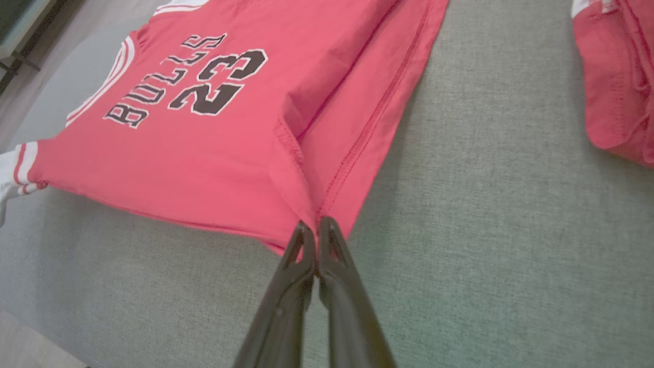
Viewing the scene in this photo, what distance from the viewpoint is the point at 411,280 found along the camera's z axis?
0.551ft

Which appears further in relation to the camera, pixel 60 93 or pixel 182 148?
pixel 60 93

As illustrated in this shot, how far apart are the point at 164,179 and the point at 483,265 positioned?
222mm

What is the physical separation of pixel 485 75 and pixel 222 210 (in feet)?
0.662

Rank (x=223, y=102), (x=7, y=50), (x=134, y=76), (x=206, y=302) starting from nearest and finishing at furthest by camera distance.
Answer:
(x=206, y=302) < (x=223, y=102) < (x=134, y=76) < (x=7, y=50)

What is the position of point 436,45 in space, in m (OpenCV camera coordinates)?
(0.084, -0.107, 0.228)

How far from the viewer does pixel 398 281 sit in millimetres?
170

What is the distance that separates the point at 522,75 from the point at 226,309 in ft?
0.865

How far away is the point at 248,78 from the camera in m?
0.258

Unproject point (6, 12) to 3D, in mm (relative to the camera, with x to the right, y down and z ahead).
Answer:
(-1763, -954, 1420)

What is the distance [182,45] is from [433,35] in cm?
28.0

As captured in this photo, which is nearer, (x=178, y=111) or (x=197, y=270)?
(x=197, y=270)

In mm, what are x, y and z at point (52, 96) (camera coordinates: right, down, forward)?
(-466, -150, 453)

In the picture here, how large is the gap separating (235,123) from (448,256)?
181 millimetres

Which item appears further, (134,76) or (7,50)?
(7,50)

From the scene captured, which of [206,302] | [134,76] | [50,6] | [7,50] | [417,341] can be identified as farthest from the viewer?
[50,6]

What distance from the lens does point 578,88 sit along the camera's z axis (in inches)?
7.20

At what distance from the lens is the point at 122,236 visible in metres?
0.258

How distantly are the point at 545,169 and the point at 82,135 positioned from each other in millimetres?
384

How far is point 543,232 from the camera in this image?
0.157 metres

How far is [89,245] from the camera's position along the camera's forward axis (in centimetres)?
27.2

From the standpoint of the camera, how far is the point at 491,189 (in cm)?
17.3

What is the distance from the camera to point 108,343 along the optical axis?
23.3cm
